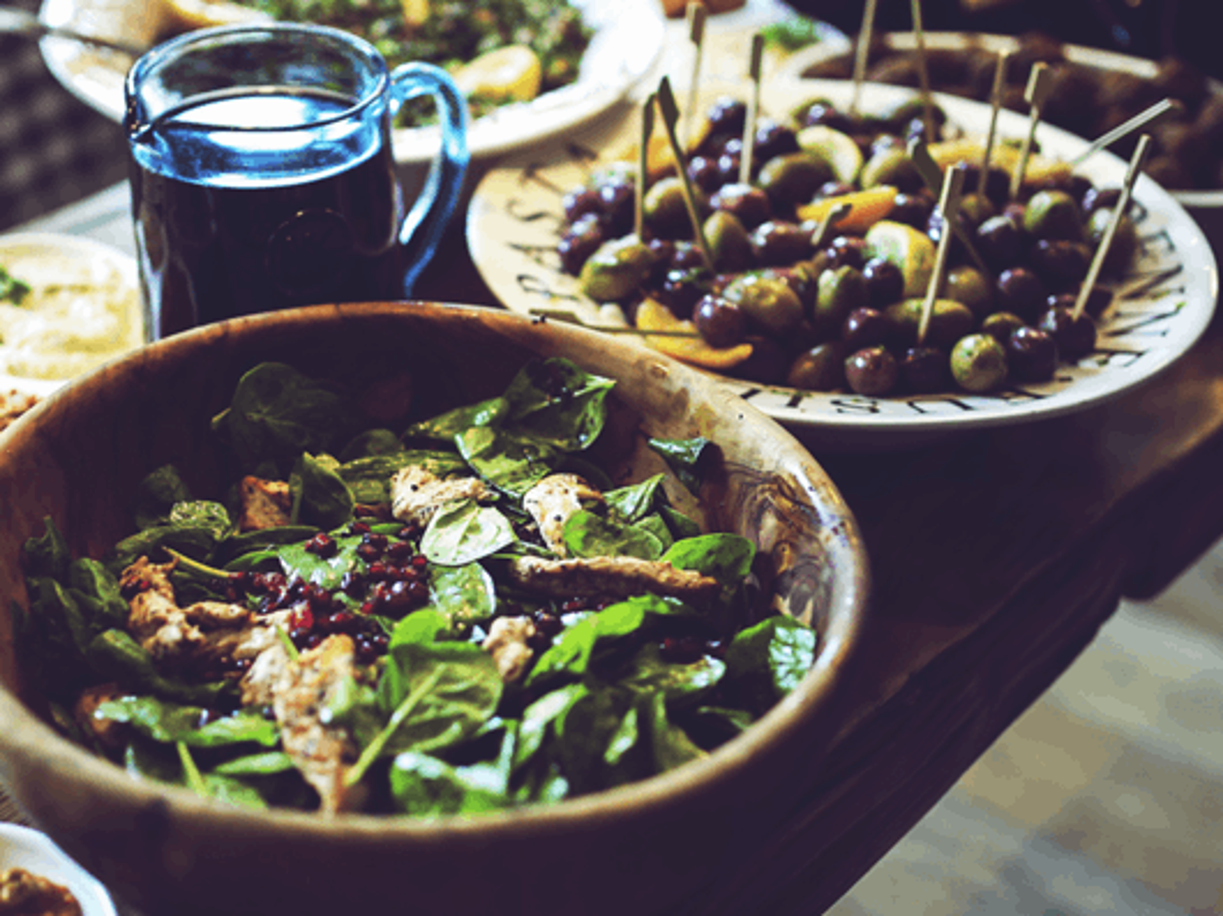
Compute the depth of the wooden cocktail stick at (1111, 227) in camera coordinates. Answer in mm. 581
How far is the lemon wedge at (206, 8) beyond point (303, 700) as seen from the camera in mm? 459
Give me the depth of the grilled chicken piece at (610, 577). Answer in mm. 454
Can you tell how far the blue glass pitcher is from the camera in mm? 517
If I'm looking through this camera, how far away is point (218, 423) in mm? 505
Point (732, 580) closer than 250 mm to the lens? no
